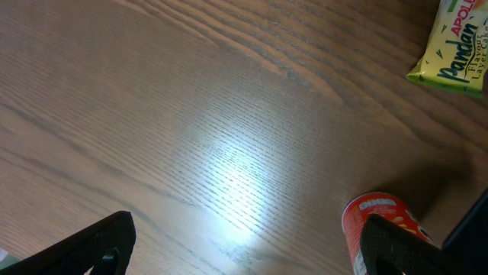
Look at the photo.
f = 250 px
Which side of the yellow snack packet at (450, 69) do I nudge, left or right, so it ends up closer to the middle of the image?

right

If the image is covered over from the top downward, is the can at (377, 202) hidden before the yellow snack packet at (450, 69)?

no

In the camera image, with column numbers increasing rightward, does the yellow snack packet at (450, 69) have a smaller or larger column number than the gripper?

larger

If an object at the centre and the can at (377, 202) were listed from right to left, would the can at (377, 202) be listed before or after the centre object?

before

If you stood in front of the camera facing into its lens, which hand would be on the side of the can at (377, 202): left or right?

left

